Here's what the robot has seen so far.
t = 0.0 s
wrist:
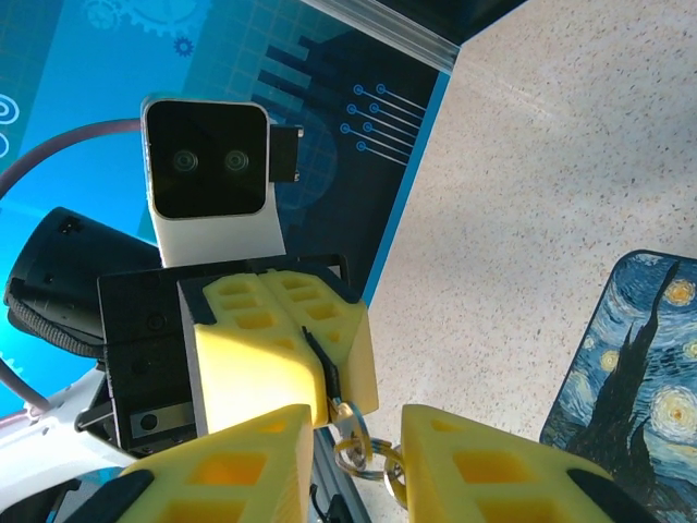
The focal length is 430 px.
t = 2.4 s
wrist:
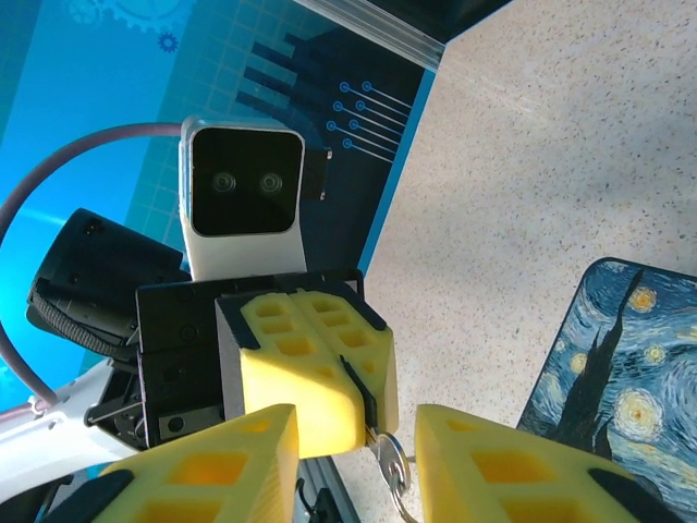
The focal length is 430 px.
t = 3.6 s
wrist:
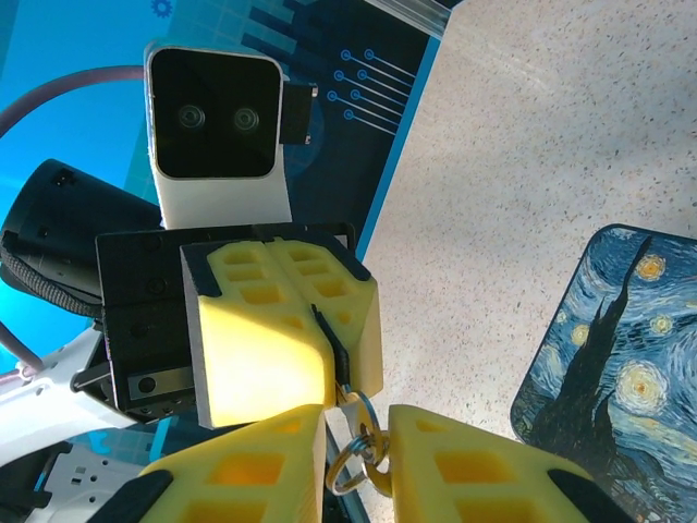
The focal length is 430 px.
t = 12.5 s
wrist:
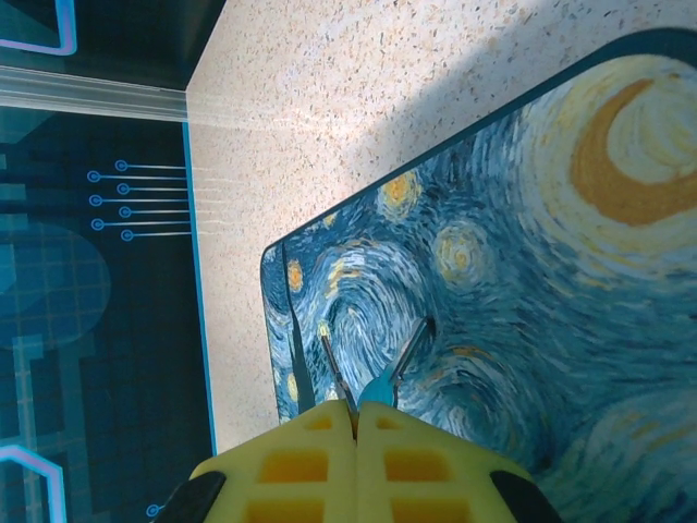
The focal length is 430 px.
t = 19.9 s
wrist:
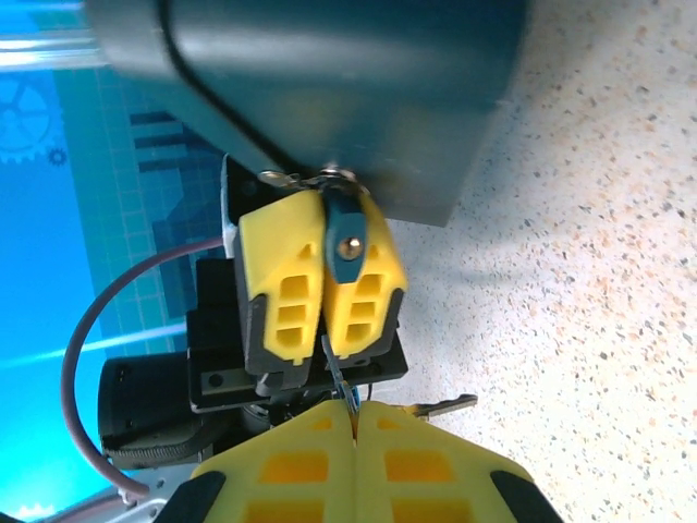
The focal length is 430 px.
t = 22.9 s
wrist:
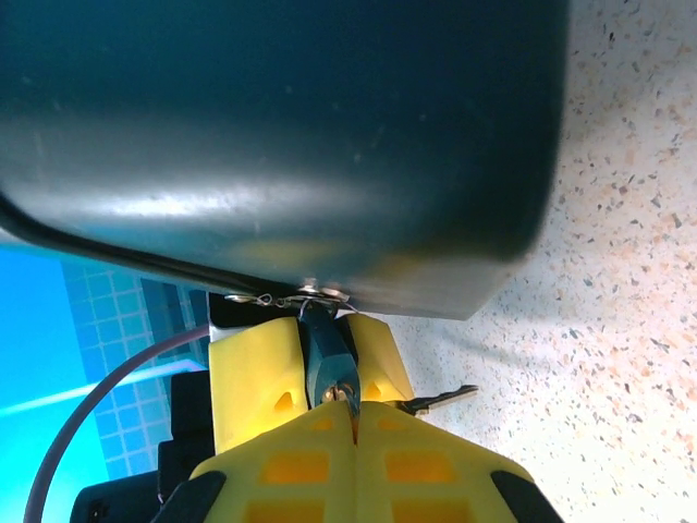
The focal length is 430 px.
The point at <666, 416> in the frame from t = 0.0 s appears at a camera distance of 0.186 m.
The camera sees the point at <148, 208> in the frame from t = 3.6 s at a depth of 0.221 m.
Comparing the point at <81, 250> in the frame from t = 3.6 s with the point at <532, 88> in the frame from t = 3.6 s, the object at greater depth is the point at <532, 88> in the frame from t = 3.6 s.
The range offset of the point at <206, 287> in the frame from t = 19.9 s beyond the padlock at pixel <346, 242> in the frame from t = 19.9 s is 0.061 m.
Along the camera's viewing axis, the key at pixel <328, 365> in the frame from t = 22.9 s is 0.100 m out.
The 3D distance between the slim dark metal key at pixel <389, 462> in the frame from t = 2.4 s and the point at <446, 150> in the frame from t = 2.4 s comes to 0.567 m.
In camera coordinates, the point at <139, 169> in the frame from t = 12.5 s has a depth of 0.675 m.
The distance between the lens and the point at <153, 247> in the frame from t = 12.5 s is 0.681 m.
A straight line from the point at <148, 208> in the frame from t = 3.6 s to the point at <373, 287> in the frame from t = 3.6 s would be 0.153 m long.
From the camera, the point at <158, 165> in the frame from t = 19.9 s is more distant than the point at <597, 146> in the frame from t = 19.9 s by 0.580 m.
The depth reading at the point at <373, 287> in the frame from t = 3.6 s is 0.122 m.
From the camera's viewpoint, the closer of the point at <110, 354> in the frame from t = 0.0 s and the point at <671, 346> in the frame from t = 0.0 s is the point at <110, 354> in the frame from t = 0.0 s.
